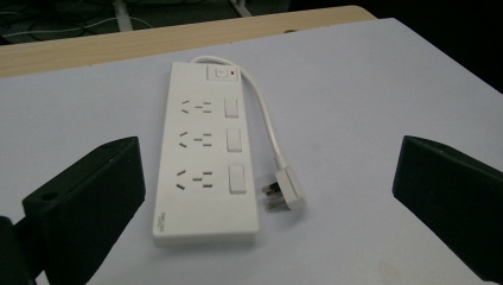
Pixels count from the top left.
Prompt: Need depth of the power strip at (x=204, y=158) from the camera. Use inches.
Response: 9.5 inches.

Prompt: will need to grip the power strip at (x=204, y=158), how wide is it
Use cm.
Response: 8.3 centimeters.

